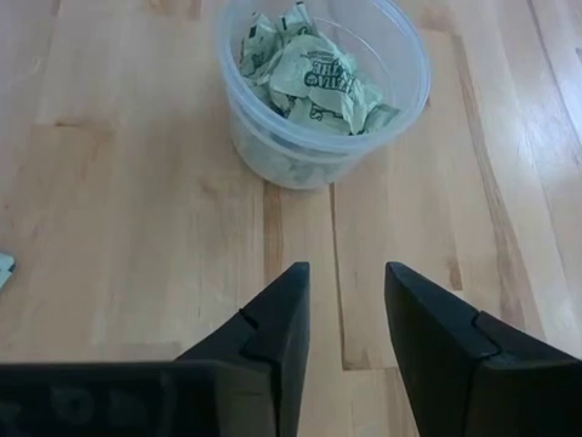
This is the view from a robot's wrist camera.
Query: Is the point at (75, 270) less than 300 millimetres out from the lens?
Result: Yes.
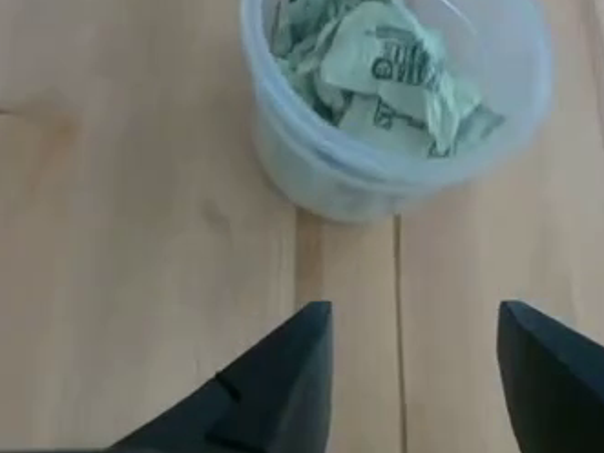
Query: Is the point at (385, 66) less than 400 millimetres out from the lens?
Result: Yes.
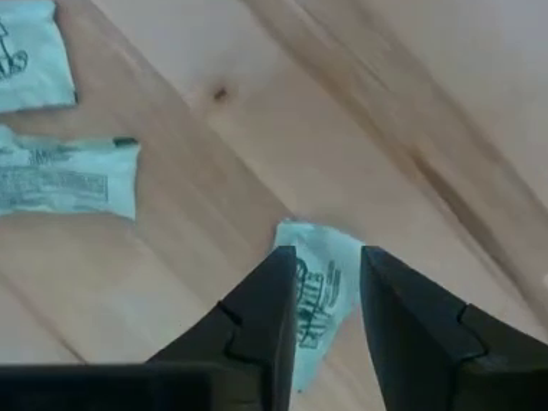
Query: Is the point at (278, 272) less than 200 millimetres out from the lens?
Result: Yes.
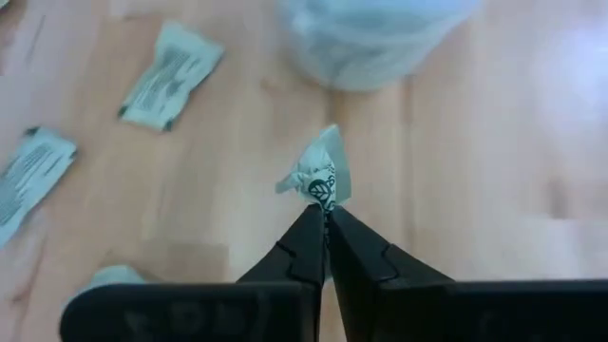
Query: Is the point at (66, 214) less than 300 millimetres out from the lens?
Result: Yes.
